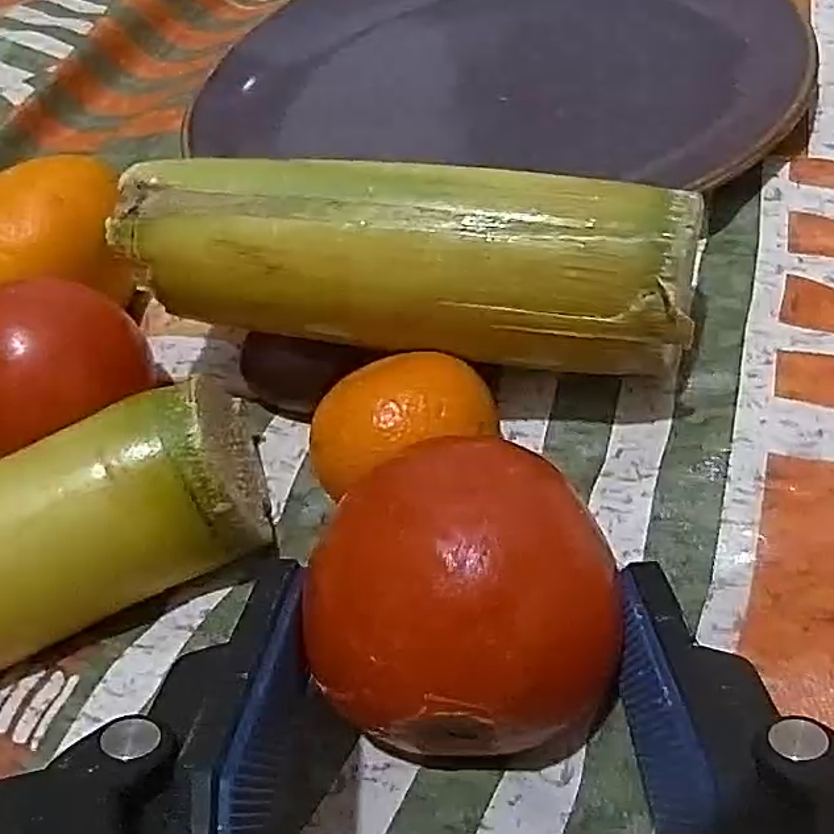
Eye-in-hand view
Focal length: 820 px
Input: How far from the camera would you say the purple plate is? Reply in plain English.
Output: The purple plate sits about 0.247 m away.
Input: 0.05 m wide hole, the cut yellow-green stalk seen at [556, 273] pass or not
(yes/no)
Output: Yes.
